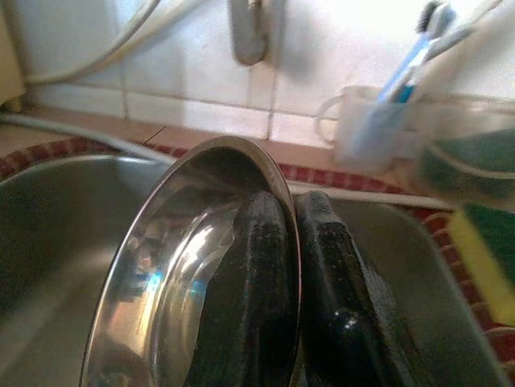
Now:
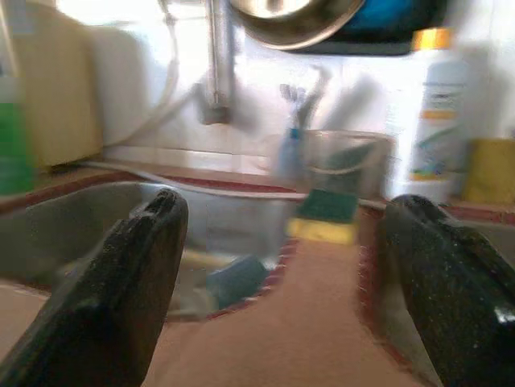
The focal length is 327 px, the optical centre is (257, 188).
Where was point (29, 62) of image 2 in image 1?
out of view
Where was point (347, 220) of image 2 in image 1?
out of view
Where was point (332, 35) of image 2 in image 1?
out of view
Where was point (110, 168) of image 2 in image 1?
[53, 128]
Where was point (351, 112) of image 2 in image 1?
[474, 58]
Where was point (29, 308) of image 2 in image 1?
out of view
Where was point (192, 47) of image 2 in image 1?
out of view
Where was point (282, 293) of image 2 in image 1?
out of view
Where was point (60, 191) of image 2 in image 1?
out of view
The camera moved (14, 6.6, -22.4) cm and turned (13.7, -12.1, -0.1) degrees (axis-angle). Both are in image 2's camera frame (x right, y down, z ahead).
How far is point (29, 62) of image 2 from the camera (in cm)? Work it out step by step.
Match in image 1: out of view, so can't triangulate
Depth by eye ≈ 52.3 cm
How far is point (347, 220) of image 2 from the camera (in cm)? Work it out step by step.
Match in image 1: out of view, so can't triangulate
Depth by eye ≈ 35.1 cm
